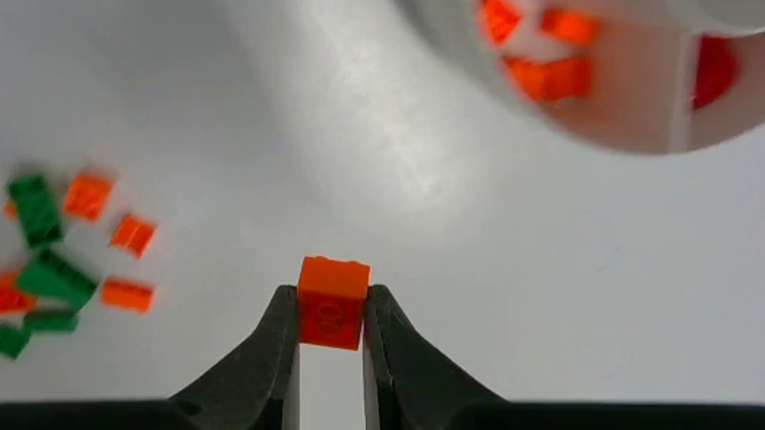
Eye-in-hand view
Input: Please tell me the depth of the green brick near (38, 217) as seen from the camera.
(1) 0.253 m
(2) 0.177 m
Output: (1) 0.253 m
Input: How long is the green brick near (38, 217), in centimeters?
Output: 3.2 cm
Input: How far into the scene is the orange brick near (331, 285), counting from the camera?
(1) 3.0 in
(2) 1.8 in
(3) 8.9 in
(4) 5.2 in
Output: (4) 5.2 in
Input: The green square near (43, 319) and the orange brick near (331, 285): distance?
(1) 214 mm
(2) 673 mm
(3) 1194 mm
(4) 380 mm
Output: (1) 214 mm
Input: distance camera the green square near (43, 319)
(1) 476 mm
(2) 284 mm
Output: (2) 284 mm
